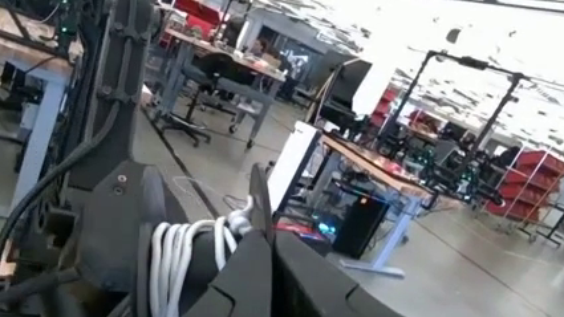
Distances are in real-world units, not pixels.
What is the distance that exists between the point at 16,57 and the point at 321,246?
5.915ft

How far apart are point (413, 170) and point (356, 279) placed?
1.05 m

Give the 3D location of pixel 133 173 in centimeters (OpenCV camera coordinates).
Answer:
(-8.8, 0.9, 24.5)

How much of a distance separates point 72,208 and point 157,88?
4771 mm

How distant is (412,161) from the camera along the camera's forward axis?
376.6cm

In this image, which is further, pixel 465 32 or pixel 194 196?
pixel 465 32

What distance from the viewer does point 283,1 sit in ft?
18.13

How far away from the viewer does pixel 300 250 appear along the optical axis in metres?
0.09

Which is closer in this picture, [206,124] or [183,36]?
[183,36]

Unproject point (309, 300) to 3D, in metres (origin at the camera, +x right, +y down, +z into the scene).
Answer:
(0.004, 0.023, 0.068)

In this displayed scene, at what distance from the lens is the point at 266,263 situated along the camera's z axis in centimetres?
8.1

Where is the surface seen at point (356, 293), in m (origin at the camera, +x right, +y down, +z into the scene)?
(0.012, 0.022, 0.071)

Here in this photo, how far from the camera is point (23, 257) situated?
421 millimetres

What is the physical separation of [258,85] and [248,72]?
0.762 ft

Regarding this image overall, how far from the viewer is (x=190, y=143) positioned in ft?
15.24

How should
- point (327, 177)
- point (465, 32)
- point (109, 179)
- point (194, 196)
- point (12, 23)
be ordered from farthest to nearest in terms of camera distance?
1. point (465, 32)
2. point (327, 177)
3. point (194, 196)
4. point (12, 23)
5. point (109, 179)

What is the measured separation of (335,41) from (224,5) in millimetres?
1437

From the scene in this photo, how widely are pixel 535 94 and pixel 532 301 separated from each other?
2.36m

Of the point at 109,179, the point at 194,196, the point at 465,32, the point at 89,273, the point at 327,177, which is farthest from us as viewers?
the point at 465,32

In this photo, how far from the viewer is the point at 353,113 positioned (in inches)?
155.37

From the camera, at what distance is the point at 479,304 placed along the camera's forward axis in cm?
386.6

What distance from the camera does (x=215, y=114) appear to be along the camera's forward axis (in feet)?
18.78

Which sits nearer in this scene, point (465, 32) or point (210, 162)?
point (210, 162)
